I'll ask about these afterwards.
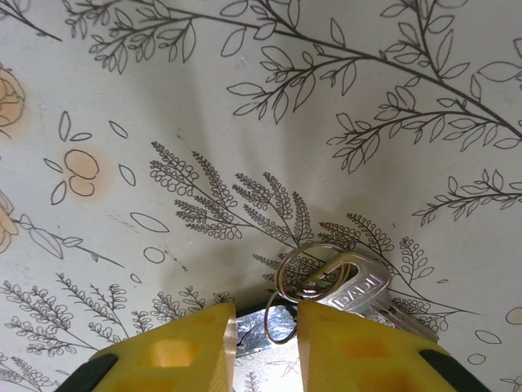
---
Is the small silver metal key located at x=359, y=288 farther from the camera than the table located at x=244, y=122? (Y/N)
Y
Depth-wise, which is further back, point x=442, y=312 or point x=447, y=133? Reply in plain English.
Comparing how far point x=442, y=312 and point x=447, y=133 are from the camera, the farther is point x=442, y=312.
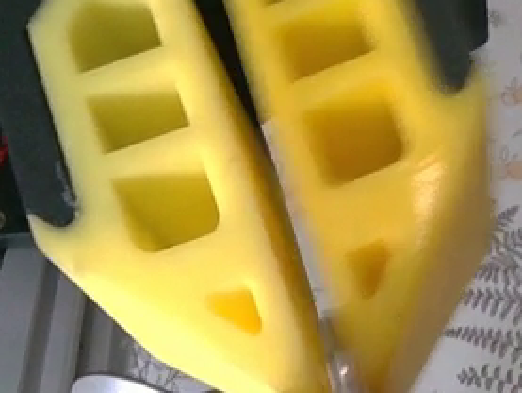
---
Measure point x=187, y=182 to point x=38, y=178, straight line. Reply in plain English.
Straight-line distance, point x=187, y=182 to point x=38, y=178: 0.7 in.
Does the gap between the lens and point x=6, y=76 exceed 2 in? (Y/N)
Y
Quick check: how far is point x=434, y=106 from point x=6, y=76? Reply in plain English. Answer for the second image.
The real-world distance between point x=434, y=106 and point x=6, y=76 is approximately 2.1 in.
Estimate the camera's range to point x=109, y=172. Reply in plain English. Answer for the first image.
Along the camera's viewing axis, point x=109, y=172 is 3.3 in out.
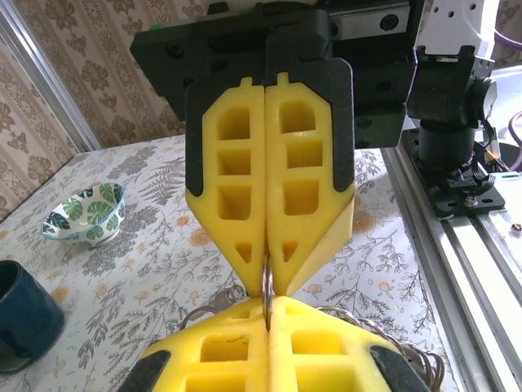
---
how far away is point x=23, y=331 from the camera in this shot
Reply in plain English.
The estimated depth of point x=23, y=331 from the camera is 12.3 in.
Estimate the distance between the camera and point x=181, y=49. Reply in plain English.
The picture puts point x=181, y=49 at a depth of 4.4 in.
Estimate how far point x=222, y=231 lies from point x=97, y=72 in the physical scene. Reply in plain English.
The straight-line distance between point x=97, y=72 and point x=222, y=231 is 31.2 in.
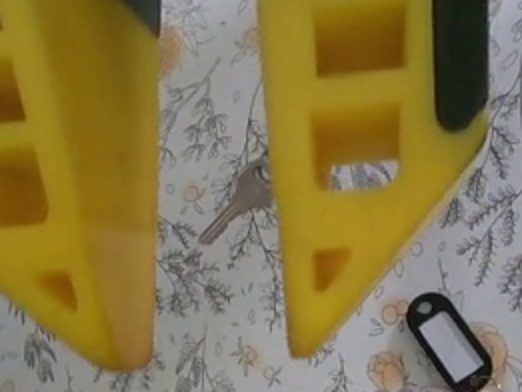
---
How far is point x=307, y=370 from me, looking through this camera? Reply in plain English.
Measured from the camera, point x=307, y=370 is 14.1 in away.
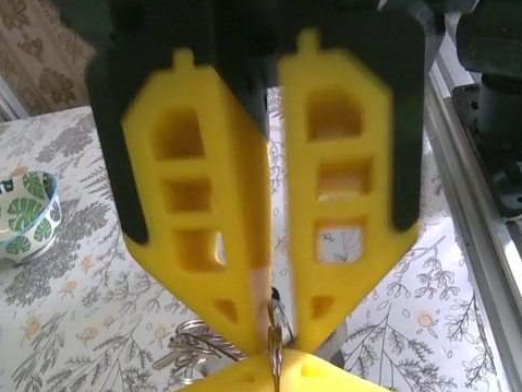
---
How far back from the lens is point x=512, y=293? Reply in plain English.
The estimated depth of point x=512, y=293 from the camera is 11.3 in.
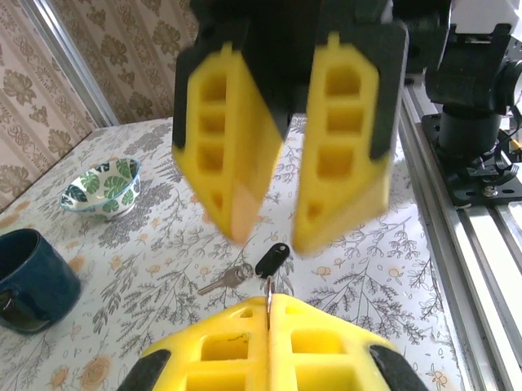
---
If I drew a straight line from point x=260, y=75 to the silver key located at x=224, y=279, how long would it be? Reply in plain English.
A straight line from point x=260, y=75 to the silver key located at x=224, y=279 would be 10.5 in long.
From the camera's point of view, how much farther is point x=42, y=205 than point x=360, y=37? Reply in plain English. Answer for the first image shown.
With point x=360, y=37 set to zero depth, point x=42, y=205 sits at 0.8 in.
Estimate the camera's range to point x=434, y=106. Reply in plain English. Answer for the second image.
The distance between the camera and point x=434, y=106 comes out to 3.3 in.
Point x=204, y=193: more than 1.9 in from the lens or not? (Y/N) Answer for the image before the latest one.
Y
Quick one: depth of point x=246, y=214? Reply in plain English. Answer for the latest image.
Point x=246, y=214 is at a depth of 4.6 in.
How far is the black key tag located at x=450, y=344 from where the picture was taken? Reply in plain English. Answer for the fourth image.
The camera sees the black key tag located at x=450, y=344 at a depth of 13.0 in.
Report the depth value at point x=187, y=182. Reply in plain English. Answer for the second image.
Point x=187, y=182 sits 3.5 in from the camera.
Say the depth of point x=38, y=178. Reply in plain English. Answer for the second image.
The distance between the lens and point x=38, y=178 is 3.6 in.
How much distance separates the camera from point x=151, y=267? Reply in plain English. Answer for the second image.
The camera sees point x=151, y=267 at a depth of 3.3 in.
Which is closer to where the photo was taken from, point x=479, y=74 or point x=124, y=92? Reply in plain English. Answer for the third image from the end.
Comparing point x=479, y=74 and point x=124, y=92, the smaller distance from the camera belongs to point x=479, y=74.
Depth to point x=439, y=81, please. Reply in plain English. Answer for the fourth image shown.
From the lens, point x=439, y=81 is about 3.5 in away.
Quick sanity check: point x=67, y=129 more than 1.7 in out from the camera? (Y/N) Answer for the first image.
Y
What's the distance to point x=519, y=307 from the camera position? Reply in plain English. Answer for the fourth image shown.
The scene depth at point x=519, y=307 is 12.8 in.
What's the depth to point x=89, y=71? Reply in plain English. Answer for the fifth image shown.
From the lens, point x=89, y=71 is about 3.2 in away.
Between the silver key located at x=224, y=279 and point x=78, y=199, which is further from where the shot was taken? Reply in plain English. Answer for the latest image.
Of point x=78, y=199 and the silver key located at x=224, y=279, the one farther from the camera is point x=78, y=199.
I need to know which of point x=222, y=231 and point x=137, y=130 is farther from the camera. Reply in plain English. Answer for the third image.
Of the two, point x=222, y=231 and point x=137, y=130, the farther is point x=137, y=130.
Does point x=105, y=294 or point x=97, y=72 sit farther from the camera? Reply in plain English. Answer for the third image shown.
Out of point x=105, y=294 and point x=97, y=72, the one further from the camera is point x=97, y=72.
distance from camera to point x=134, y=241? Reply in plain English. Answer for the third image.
In camera coordinates, point x=134, y=241 has a depth of 18.0 in.
